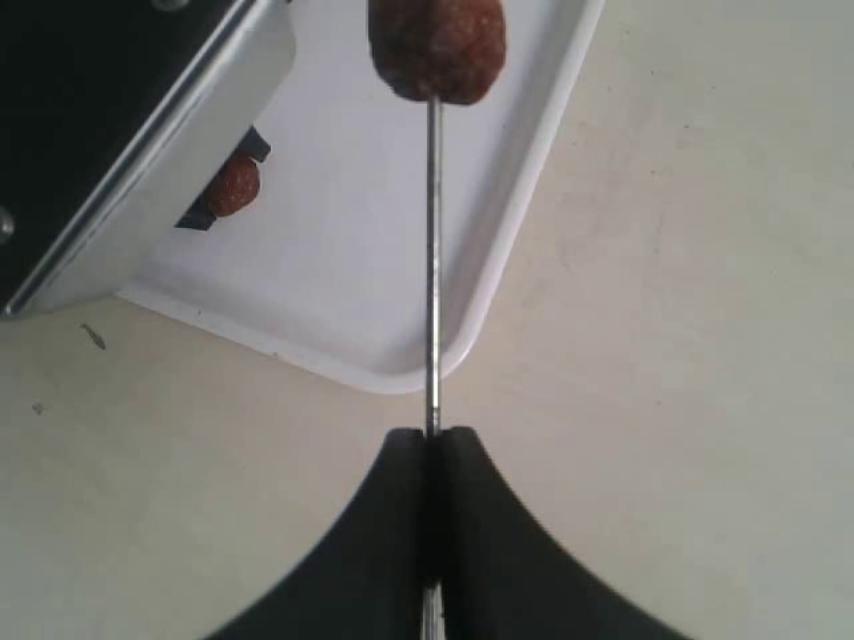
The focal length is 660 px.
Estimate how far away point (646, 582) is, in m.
0.202
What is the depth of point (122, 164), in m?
0.110
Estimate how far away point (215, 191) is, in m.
0.236
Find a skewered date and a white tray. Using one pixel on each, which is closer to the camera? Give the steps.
Skewered date: pixel (434, 47), depth ≈ 9.9 cm
White tray: pixel (310, 279), depth ≈ 23.8 cm
Comparison: 9.9 < 23.8
Closer to the camera: skewered date
